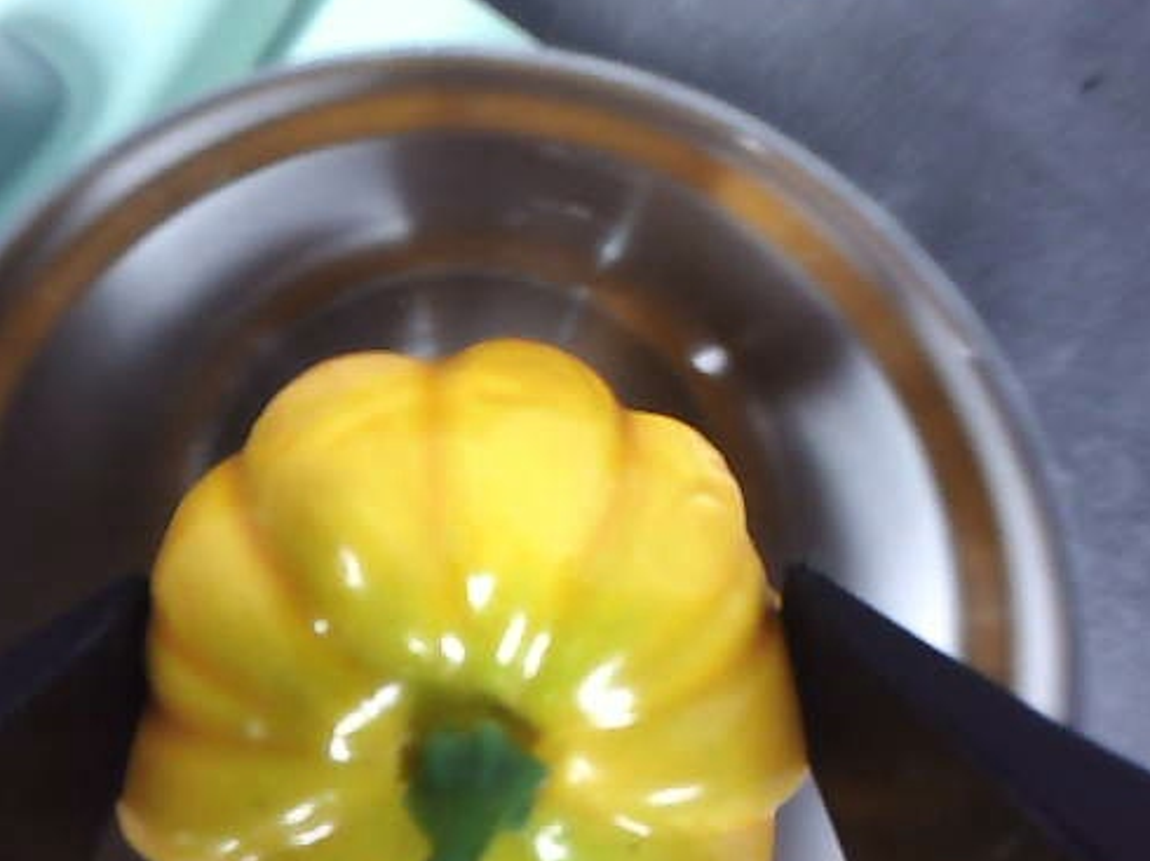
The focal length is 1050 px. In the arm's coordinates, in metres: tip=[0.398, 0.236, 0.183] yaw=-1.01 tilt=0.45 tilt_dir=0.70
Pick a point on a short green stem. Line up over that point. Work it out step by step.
Short green stem: at (475, 780)
Spot straight below the gripper: (473, 606)
Gap right in the picture ≈ 0.003 m
Gap up in the picture ≈ -0.009 m
Picture right, in the arm's axes = (cos(yaw), sin(yaw)) = (cos(-1.01), sin(-1.01)) = (0.532, -0.847)
Picture up, in the arm's axes = (-sin(yaw), cos(yaw)) = (0.847, 0.532)
Move = gap right * picture right + gap up * picture up = 0.003 * (0.532, -0.847) + (-0.009) * (0.847, 0.532) = (-0.006, -0.007) m
Goal = tip + move = (0.398, 0.236) + (-0.006, -0.007) = (0.392, 0.229) m
Distance to move = sqrt((-0.006)^2 + (-0.007)^2) = 0.009 m
Lined up before the move (within 0.02 m)? 0.009 < 0.02, so yes
